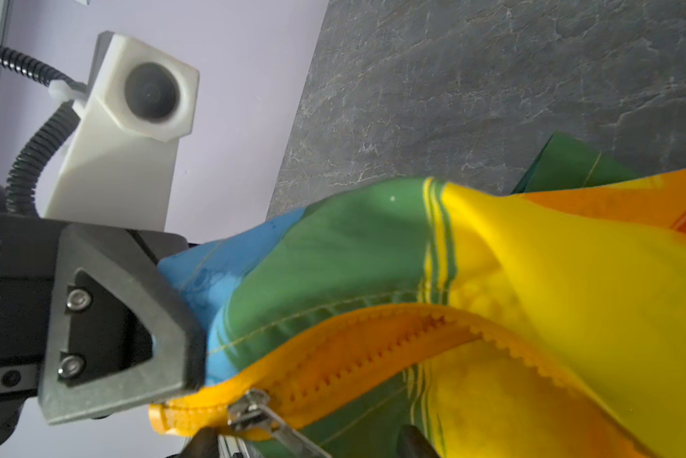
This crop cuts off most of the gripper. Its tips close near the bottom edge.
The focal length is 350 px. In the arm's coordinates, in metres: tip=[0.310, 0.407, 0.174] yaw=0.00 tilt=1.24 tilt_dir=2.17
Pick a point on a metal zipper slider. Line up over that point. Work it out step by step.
Metal zipper slider: pixel (251, 411)
Where the gripper would land: (302, 445)
Gap right in the image ≈ 0.004 m
Gap up in the image ≈ 0.007 m
Image right, in the arm's axes = (cos(yaw), sin(yaw)) = (cos(0.00), sin(0.00)) = (1.000, 0.000)
Image up, in the arm's axes = (-sin(yaw), cos(yaw)) = (0.000, 1.000)
Move = gap right * image right + gap up * image up = 0.004 * (1.000, 0.000) + 0.007 * (0.000, 1.000) = (0.004, 0.007) m
Target = tip + move = (0.310, 0.407) + (0.004, 0.007) = (0.314, 0.414) m
Distance to move = sqrt(0.004^2 + 0.007^2) = 0.008 m
Lined up to begin with (within 0.02 m)? 0.008 < 0.02, so yes
